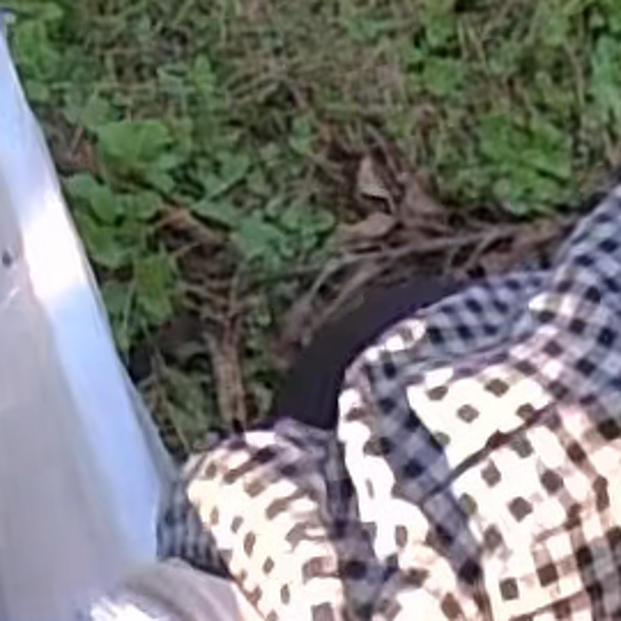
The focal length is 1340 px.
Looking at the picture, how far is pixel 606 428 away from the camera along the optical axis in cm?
31.7

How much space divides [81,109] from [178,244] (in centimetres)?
10.4

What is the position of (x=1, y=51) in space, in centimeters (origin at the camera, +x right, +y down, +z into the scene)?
(-10.7, -8.9, 45.7)

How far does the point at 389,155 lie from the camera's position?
2.789ft

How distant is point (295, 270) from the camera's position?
2.568 ft

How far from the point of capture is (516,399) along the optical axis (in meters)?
0.324

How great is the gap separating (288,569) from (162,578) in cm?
3.9

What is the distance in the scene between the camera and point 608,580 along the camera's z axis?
0.322 metres

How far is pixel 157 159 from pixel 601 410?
45.8 centimetres

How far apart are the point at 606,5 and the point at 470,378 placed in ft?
2.036

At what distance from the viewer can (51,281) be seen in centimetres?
41.7

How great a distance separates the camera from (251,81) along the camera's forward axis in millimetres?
858

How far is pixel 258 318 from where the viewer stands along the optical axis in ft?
2.493

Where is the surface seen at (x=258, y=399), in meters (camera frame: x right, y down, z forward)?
(-0.029, 0.049, 0.738)

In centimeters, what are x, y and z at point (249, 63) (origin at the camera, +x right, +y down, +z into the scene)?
(-4.0, -16.0, 87.0)

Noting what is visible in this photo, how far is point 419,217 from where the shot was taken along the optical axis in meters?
0.822
